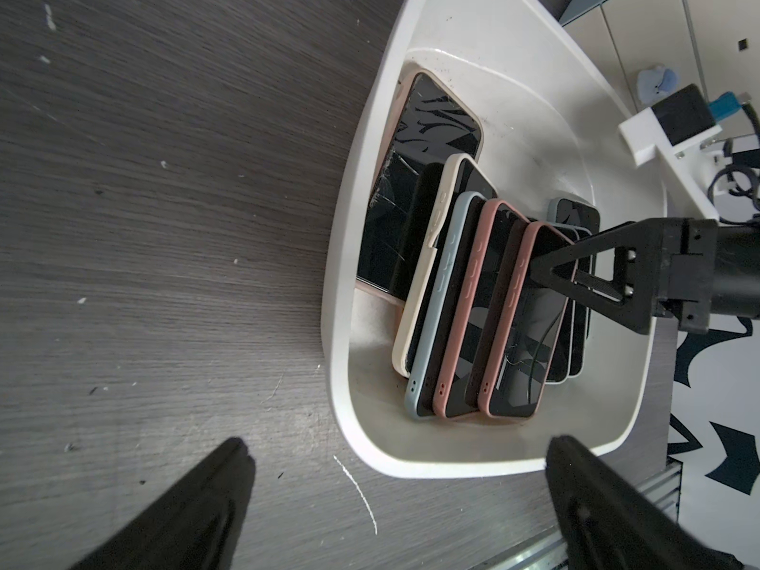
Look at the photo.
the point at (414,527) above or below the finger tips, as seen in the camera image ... Below
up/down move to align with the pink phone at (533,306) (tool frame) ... Down 48 mm
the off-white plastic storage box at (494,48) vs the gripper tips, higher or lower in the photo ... Higher
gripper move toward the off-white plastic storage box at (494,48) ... Right 76 mm, then up 122 mm, then forward 221 mm
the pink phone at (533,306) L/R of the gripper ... Right
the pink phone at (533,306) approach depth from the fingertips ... 155 mm
